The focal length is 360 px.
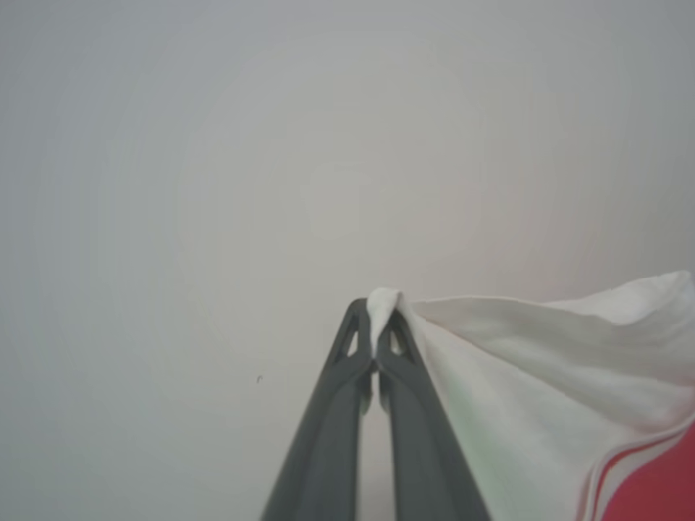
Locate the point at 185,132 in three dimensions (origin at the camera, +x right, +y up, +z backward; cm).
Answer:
(-16.4, 13.0, -36.8)

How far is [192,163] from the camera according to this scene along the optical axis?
36.9 cm

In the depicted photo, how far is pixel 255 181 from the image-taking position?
1.219ft

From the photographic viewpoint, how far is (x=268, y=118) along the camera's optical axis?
0.369 m

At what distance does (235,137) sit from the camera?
14.54 inches

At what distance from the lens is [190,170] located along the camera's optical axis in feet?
1.211

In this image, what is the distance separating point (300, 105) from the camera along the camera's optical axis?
370 mm

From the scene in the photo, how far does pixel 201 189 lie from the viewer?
0.370m

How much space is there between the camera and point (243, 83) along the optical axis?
0.367 metres

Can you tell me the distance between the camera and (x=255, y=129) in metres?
0.369
